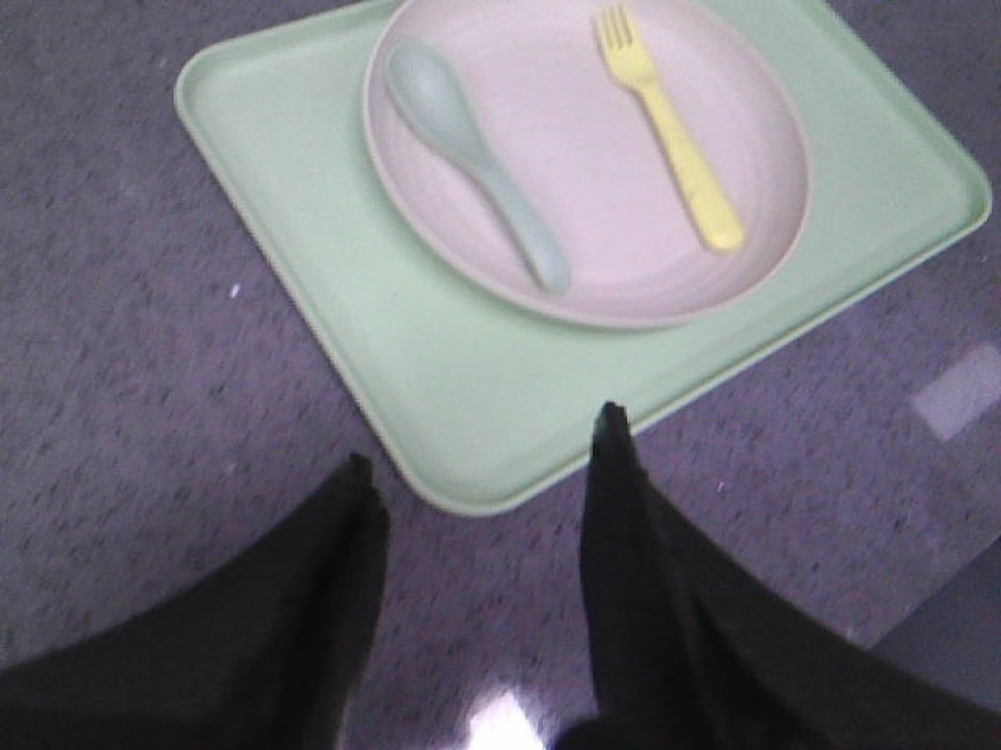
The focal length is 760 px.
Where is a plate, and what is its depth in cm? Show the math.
Location: (571, 133)
Endpoints: (374, 164), (809, 164)
Apparent span = 809 - 374 = 435 px
True span ≈ 21.7 cm
Depth = focal length × true span / apparent span = 760 × 21.7 / 435 = 37.9 cm
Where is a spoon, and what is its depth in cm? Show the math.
Location: (426, 89)
Endpoints: (397, 43), (546, 289)
Apparent span = √((546 - 397)² + (289 - 43)²) = 288 px
True span ≈ 14.1 cm
Depth = focal length × true span / apparent span = 760 × 14.1 / 288 = 37.2 cm
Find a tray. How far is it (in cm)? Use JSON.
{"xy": [480, 391], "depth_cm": 33.5}
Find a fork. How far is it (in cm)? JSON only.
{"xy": [631, 63], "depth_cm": 42.5}
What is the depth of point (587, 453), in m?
0.327
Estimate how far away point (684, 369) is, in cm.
35.8
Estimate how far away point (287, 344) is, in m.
0.329
